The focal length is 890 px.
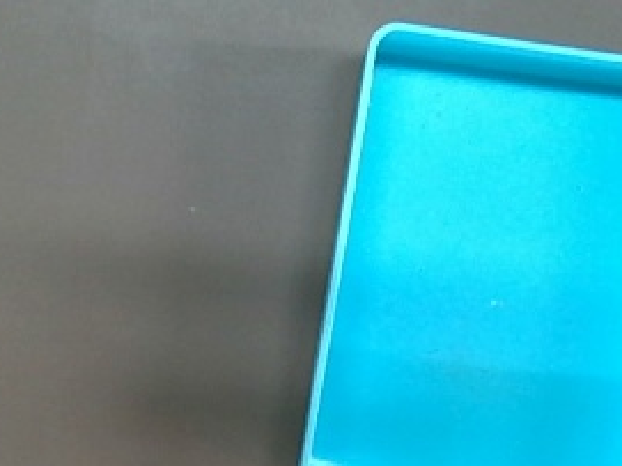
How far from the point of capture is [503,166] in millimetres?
583

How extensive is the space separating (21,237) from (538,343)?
1.145 ft

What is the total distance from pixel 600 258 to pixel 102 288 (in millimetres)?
326

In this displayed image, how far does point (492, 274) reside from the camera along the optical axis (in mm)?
594

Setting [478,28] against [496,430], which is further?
[496,430]

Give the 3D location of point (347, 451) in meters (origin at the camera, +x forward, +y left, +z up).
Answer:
(0.609, -0.025, -0.151)

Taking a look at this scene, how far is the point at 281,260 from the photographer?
0.58m

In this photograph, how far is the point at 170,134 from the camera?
22.28 inches

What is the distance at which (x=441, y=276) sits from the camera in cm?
59.2

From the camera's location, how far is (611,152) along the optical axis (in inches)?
23.05

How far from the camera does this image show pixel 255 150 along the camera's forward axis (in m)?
0.57

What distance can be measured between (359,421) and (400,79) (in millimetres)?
228

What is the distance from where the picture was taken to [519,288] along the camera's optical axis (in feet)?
1.96

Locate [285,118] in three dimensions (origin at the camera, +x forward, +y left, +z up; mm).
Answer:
(569, 17, 72)

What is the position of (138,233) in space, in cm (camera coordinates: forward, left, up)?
(57.4, 11.3, 0.0)

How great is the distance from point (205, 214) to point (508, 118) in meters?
0.20

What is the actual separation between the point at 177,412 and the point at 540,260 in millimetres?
261

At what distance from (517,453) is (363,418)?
0.11m

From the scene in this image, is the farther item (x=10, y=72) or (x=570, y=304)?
(x=570, y=304)

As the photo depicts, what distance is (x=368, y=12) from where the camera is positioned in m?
0.56
